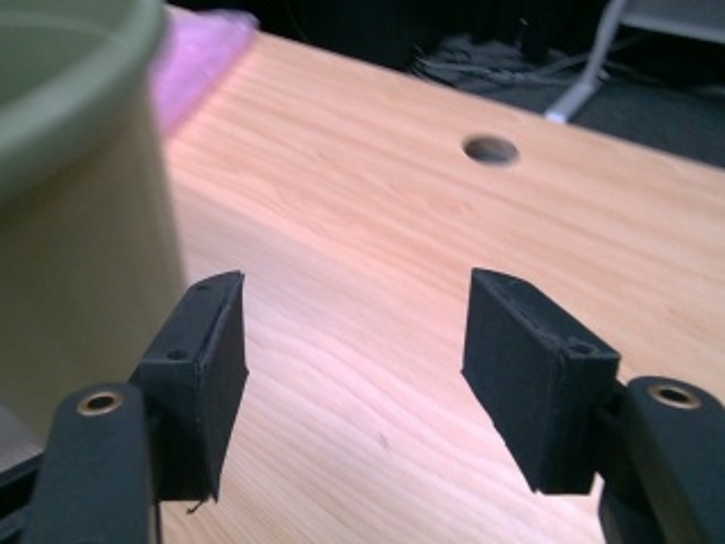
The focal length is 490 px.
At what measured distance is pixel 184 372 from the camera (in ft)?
0.22

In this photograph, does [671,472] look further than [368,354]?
No

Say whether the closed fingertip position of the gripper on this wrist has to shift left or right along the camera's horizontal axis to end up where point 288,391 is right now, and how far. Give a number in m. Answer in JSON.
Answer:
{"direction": "left", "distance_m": 0.041}

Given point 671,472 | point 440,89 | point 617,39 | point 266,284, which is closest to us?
point 671,472

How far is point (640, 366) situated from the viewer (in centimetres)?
30.7

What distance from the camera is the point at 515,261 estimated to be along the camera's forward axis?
1.196 feet

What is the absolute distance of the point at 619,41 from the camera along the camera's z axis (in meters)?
2.00

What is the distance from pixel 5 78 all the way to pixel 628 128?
1.93 metres

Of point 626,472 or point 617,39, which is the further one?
point 617,39

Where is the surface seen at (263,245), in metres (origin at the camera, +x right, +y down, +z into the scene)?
(-0.074, -0.019, 0.362)

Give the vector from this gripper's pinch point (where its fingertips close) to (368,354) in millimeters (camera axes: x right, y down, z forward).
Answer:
(5, 44, 188)

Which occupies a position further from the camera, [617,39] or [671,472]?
[617,39]

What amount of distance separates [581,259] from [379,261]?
14.5cm

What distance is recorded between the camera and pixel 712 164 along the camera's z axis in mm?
1642

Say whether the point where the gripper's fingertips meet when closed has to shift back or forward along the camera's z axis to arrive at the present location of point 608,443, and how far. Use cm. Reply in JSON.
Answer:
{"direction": "back", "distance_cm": 4.2}

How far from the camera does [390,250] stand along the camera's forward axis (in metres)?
0.37

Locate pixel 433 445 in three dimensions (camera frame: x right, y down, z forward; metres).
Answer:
(0.037, 0.092, 0.265)

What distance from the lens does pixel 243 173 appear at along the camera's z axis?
1.389ft

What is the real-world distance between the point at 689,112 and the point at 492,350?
219.0 cm

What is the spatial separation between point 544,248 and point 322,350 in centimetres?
18.6

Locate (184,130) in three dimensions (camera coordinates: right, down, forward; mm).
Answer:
(-176, -140, 470)

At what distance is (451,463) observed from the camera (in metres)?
0.26

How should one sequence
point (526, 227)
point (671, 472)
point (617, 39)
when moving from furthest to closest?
point (617, 39) → point (526, 227) → point (671, 472)

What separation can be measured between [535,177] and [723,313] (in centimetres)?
16.8

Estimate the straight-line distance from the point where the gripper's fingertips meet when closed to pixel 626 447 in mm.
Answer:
61

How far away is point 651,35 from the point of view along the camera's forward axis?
1.95 m

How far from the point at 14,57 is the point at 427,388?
0.936 feet
